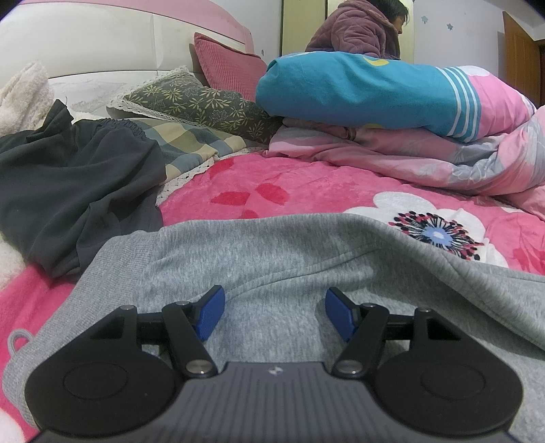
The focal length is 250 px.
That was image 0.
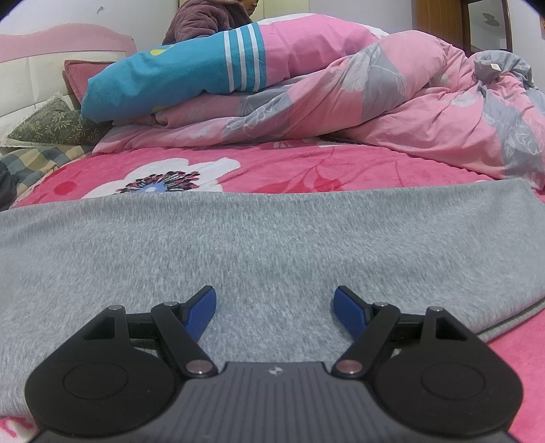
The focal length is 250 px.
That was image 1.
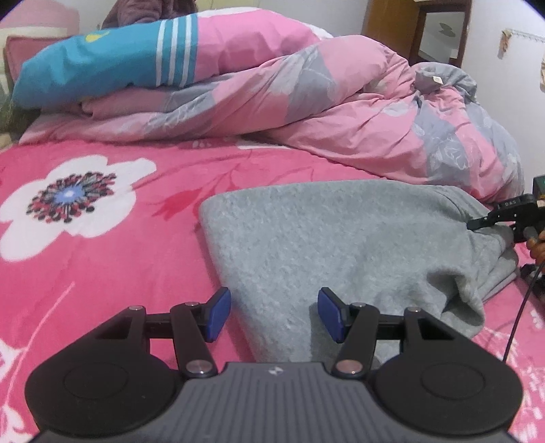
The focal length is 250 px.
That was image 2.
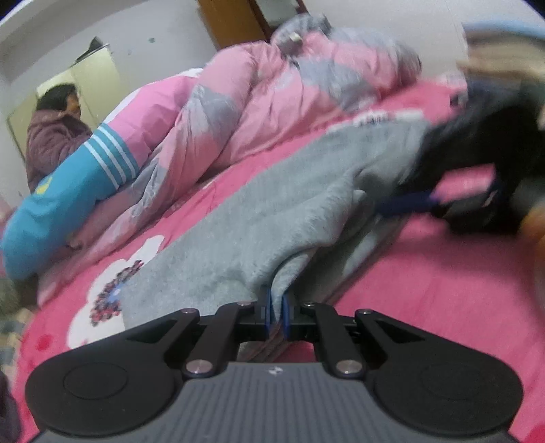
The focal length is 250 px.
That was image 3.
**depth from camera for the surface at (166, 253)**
Roughly 28.6 centimetres

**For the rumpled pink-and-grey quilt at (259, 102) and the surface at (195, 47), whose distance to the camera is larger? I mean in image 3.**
The surface at (195, 47)

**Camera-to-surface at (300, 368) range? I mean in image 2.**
Roughly 6.1 centimetres

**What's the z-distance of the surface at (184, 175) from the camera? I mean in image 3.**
Roughly 54.9 centimetres

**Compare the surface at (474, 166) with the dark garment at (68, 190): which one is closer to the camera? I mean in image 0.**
The dark garment at (68, 190)

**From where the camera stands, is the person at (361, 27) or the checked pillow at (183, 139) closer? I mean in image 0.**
The checked pillow

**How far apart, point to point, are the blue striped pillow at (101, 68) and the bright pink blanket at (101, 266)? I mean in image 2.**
Roughly 38.5 centimetres

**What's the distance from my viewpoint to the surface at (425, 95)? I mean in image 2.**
Roughly 62.4 centimetres

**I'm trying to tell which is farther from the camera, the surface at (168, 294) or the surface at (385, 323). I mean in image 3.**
The surface at (168, 294)

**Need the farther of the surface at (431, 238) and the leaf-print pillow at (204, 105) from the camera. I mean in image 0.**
The leaf-print pillow at (204, 105)

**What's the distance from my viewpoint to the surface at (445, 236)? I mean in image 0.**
Roughly 26.7 centimetres

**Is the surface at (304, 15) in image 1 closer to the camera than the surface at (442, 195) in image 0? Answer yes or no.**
No

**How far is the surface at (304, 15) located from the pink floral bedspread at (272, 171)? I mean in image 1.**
Roughly 45.2 centimetres

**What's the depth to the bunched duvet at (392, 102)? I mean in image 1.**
Roughly 46.1 centimetres

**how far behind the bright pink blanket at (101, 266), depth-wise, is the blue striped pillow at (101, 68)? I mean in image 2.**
Roughly 12.2 centimetres

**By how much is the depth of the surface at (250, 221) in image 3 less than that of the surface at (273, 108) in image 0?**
17.2 centimetres

